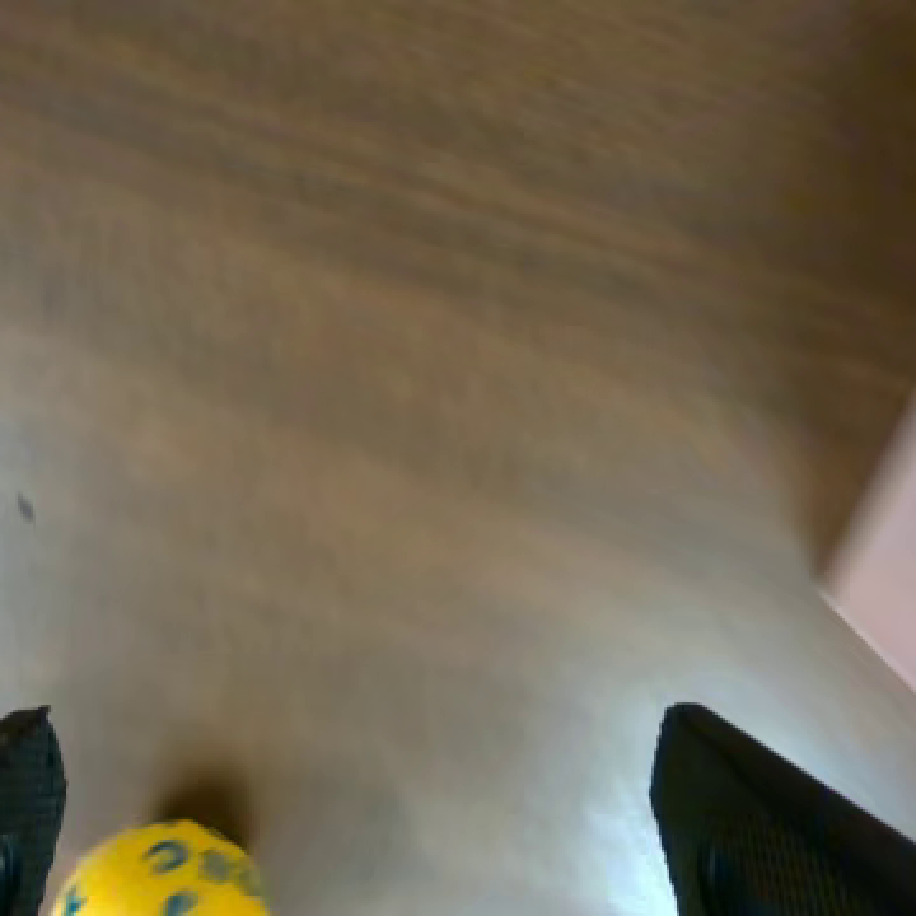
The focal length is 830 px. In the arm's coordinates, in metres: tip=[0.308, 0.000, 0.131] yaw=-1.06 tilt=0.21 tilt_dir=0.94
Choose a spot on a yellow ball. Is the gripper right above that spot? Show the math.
Yellow ball: at (166, 868)
Where the gripper would land: (404, 447)
Error right in the image ≈ -0.065 m
Error up in the image ≈ -0.122 m
Image right, in the arm's axes = (cos(yaw), sin(yaw)) = (cos(-1.06), sin(-1.06)) = (0.489, -0.872)
Image up, in the arm's axes = (-sin(yaw), cos(yaw)) = (0.872, 0.489)
Move = error right × image right + error up × image up = -0.065 × (0.489, -0.872) + (-0.122) × (0.872, 0.489) = (-0.138, -0.003) m
Target = tip + move = (0.308, 0.000) + (-0.138, -0.003) = (0.170, -0.003) m
Distance to move = √((-0.138)² + (-0.003)²) = 0.138 m
Lined up (within 0.02 m)? 0.138 ≥ 0.02, so no
